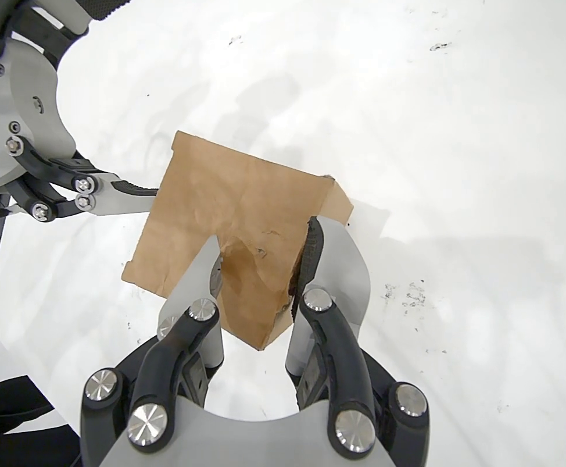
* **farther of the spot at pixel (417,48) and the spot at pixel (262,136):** The spot at pixel (262,136)
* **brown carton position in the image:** (239,192)
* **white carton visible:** False
